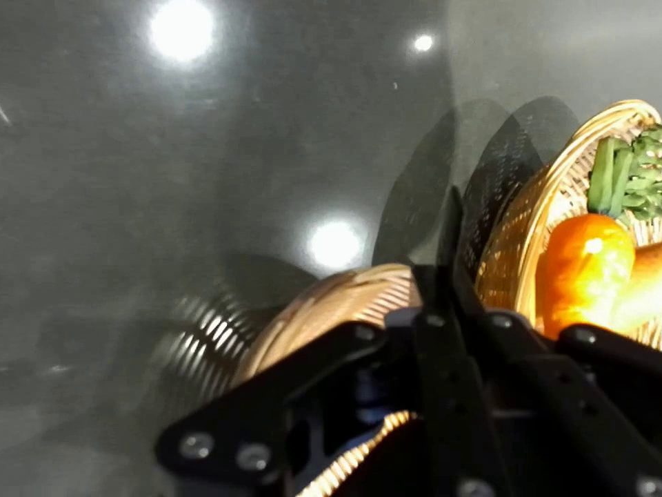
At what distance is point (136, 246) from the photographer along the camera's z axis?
19.9 centimetres

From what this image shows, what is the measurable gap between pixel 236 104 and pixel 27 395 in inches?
5.37

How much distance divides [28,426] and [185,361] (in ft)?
0.186

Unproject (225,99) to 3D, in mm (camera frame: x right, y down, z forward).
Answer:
(-45, -63, 217)

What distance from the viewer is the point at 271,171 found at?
0.230 metres

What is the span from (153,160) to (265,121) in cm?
5.3

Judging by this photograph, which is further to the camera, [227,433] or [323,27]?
[323,27]

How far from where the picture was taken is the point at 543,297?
241mm

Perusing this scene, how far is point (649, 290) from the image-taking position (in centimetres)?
24.1

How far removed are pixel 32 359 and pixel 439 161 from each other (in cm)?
21.9

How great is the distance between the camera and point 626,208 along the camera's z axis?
10.41 inches

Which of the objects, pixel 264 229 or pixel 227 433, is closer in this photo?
pixel 227 433

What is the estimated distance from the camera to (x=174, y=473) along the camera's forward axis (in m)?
0.079

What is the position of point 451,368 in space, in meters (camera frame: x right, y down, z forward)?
(0.024, 0.024, 0.100)

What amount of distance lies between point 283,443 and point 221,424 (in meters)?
0.012

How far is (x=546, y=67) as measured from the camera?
34.6 centimetres

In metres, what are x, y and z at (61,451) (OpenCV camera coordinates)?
(-0.098, 0.074, 0.188)

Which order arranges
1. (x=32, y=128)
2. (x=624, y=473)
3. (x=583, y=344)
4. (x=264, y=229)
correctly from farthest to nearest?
(x=264, y=229) → (x=32, y=128) → (x=583, y=344) → (x=624, y=473)

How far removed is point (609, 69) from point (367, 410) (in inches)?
15.38

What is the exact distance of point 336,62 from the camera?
0.247 metres

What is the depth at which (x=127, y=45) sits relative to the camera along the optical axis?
0.638 ft

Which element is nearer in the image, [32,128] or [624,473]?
[624,473]

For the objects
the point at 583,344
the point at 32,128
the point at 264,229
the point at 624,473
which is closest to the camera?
the point at 624,473
